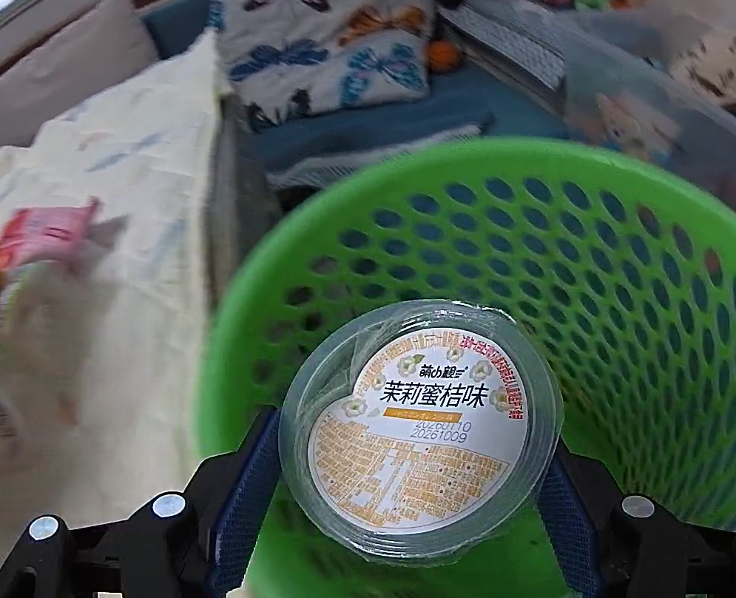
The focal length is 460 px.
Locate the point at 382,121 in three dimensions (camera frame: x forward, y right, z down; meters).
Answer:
(0.907, 0.026, -0.372)

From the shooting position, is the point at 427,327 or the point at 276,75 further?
the point at 276,75

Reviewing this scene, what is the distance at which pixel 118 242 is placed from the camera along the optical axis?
26.2 cm

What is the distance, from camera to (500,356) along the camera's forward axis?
10.9 cm

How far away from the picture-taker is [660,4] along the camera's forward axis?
604mm

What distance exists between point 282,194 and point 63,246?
0.562 metres

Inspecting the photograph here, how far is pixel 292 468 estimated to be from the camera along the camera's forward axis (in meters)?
0.106

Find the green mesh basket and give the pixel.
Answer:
(658, 295)

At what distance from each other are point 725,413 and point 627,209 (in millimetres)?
127

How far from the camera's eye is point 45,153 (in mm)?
431

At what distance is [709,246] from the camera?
0.186m

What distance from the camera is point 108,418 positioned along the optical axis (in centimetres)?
17.7

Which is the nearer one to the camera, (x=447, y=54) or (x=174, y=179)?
(x=174, y=179)

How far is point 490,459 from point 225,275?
7.14 inches

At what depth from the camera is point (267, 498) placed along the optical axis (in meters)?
0.100

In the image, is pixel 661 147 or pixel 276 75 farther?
pixel 276 75

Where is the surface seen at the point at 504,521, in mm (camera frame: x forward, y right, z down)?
(86, 28, 48)

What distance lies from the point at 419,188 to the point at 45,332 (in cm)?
21.8
